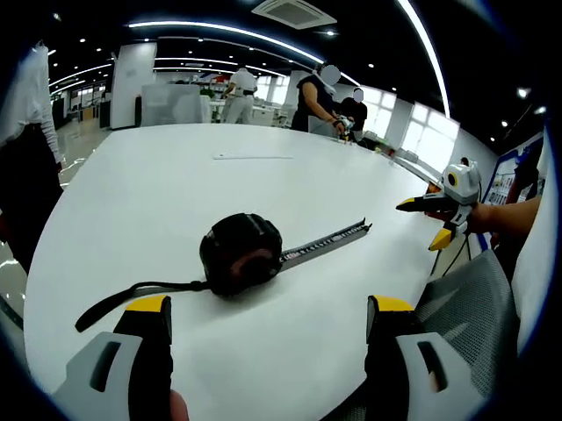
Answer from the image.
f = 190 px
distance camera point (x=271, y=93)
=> Around 566.6 centimeters.
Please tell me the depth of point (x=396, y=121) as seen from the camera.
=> Around 430.7 centimeters.
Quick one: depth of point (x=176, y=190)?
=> Around 33.2 centimeters.
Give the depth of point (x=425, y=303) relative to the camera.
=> Around 24.5 centimeters.
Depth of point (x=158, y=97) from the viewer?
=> Around 81.9 centimeters.
